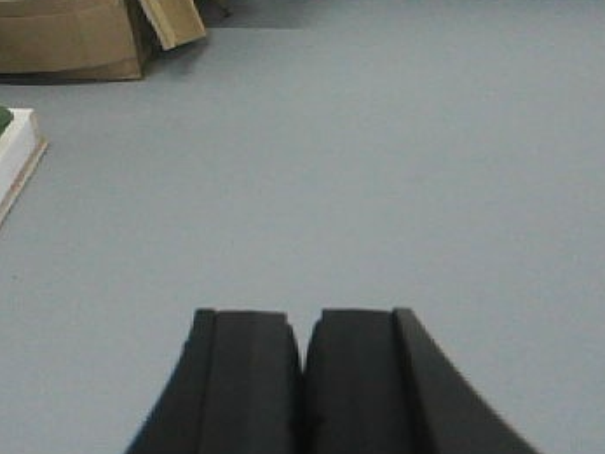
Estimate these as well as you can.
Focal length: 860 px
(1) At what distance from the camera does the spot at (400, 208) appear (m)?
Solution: 1.680 m
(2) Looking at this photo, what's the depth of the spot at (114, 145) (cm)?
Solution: 188.8 cm
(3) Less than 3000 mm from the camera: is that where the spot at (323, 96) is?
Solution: yes
